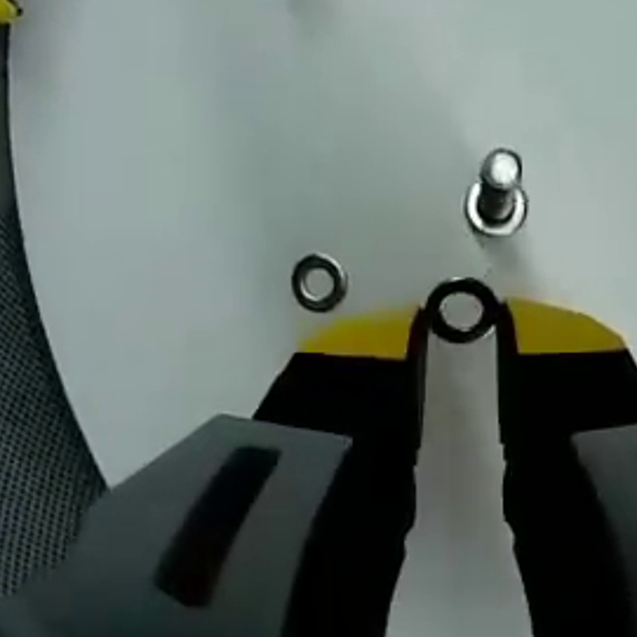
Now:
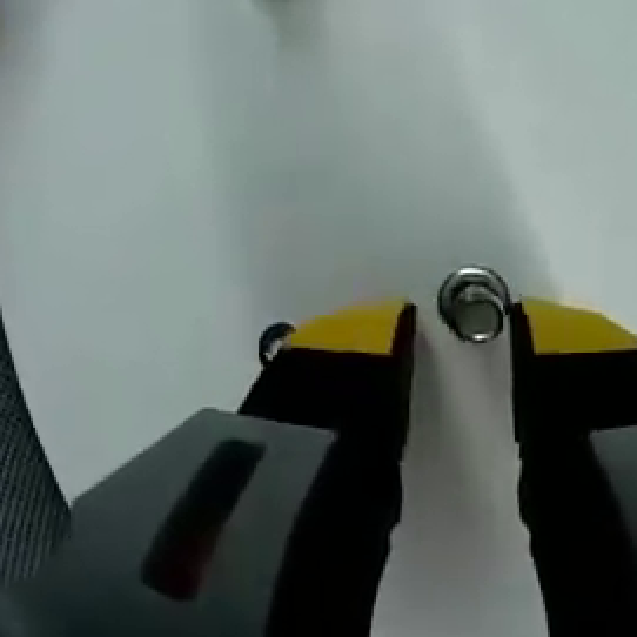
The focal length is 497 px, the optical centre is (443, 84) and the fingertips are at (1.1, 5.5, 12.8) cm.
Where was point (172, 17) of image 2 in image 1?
[192, 3]
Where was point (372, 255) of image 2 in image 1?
[387, 235]
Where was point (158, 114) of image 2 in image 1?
[184, 89]
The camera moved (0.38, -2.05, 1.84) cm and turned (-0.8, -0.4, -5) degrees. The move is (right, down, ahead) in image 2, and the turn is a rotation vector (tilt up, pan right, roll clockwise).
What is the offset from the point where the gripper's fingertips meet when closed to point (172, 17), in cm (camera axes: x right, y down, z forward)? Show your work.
Same point in image 1: (192, 3)
Lens distortion: too large to triangulate
Depth ~ 18.2 cm
Right of the camera ~ -11.2 cm
Down from the camera ~ -2.8 cm
Offset = (right, down, depth) - fingertips = (-11.2, -2.8, 18.2) - (1.1, 5.5, 12.8) = (-12.3, -8.3, 5.4) cm
Between the fingers? no
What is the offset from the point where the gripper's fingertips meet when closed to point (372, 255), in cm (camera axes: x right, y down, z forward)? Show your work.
Same point in image 1: (387, 235)
Lens distortion: too large to triangulate
Depth ~ 14.5 cm
Right of the camera ~ -2.2 cm
Down from the camera ~ 5.2 cm
Offset = (right, down, depth) - fingertips = (-2.2, 5.2, 14.5) - (1.1, 5.5, 12.8) = (-3.3, -0.3, 1.7) cm
Between the fingers? no
